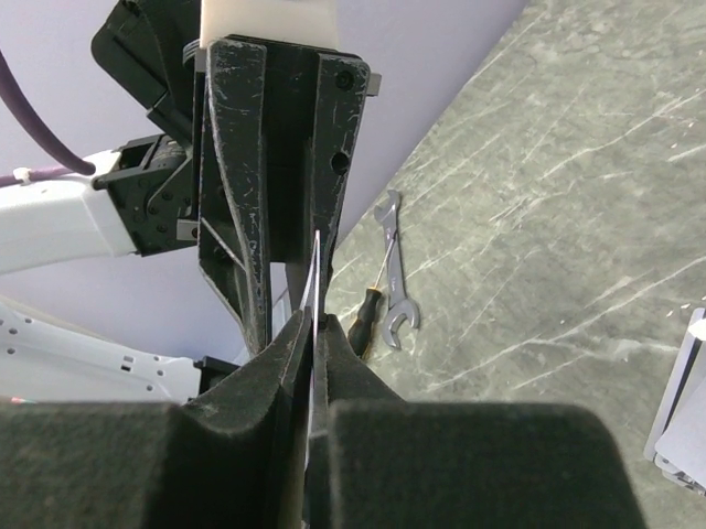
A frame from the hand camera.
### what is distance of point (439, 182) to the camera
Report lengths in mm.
I'd say 538 mm.

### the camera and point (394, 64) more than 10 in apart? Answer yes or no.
yes

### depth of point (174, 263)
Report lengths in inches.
Maybe 27.3 in.

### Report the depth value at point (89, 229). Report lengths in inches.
That's 11.6 in.

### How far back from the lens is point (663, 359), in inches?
10.7 in.

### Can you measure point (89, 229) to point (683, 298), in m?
roughly 0.356 m

